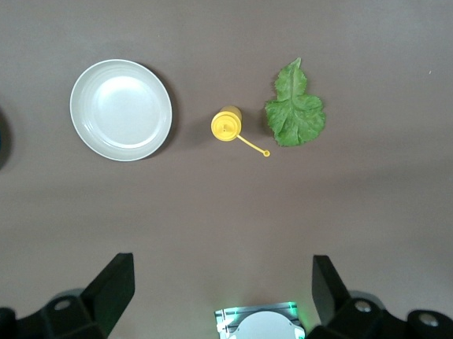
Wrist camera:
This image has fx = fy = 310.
**Question:** Can you estimate how wide the cream plate at (120, 103) actually is, in centimetres? A rough figure will do. Just the number.
**Answer:** 20

**Question:** For this image, determine the depth of the lettuce leaf. Report lengths in centimetres. A rough figure will do. Just the number.
**Answer:** 60

**Question:** What depth does the camera see the cream plate at (120, 103) at, in centimetres? A rough figure will do. Just the number.
**Answer:** 60

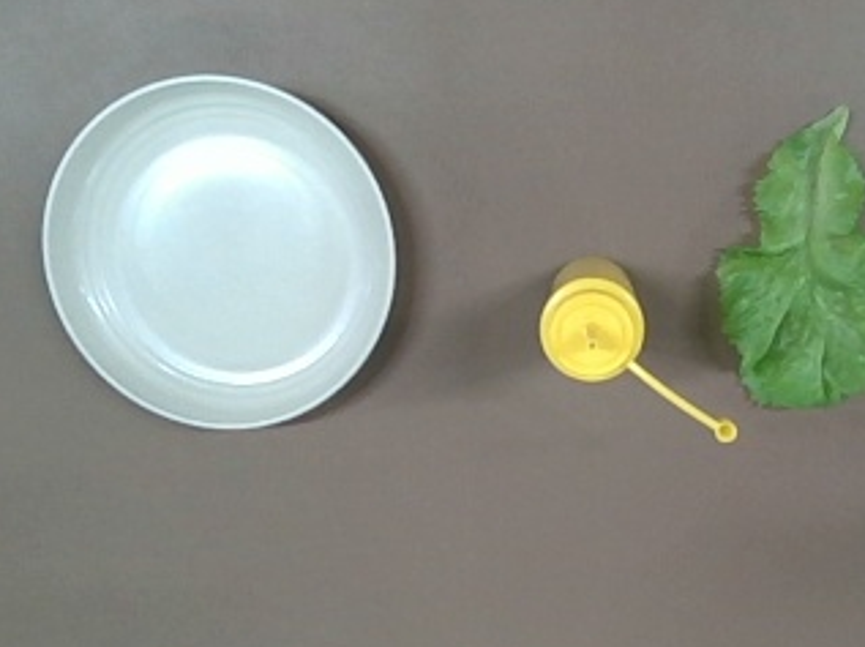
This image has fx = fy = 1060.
**Question:** For this image, determine the depth of the cream plate at (219, 255). Report lengths in centimetres. A rough figure will do. Just the number.
**Answer:** 61

**Question:** What depth does the camera see the green lettuce leaf at, in centimetres? A rough figure will do. Just the number.
**Answer:** 61

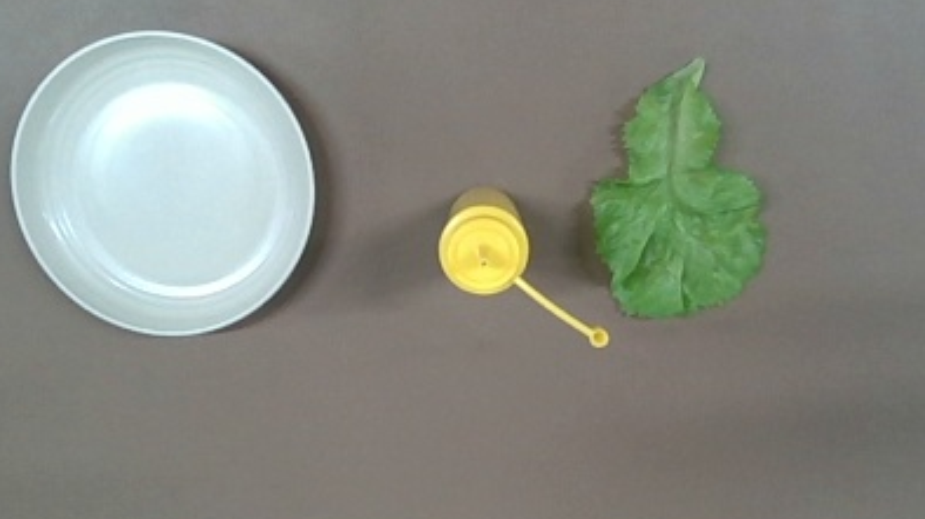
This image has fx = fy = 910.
**Question:** For this image, determine the depth of the green lettuce leaf. Report lengths in centimetres. A rough figure will do. Just the number.
**Answer:** 61

**Question:** What depth does the camera see the cream plate at (163, 186) at, in centimetres? A rough figure will do. Just the number.
**Answer:** 61

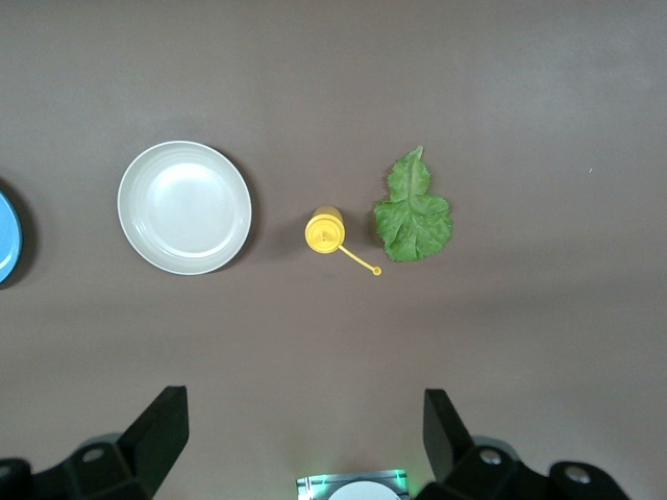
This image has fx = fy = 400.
**Question:** For this image, determine the depth of the cream plate at (183, 197). Report lengths in centimetres. A rough figure will do. Just the number.
**Answer:** 61

**Question:** What depth does the camera see the lettuce leaf at, in centimetres? A rough figure will do. Just the number.
**Answer:** 61

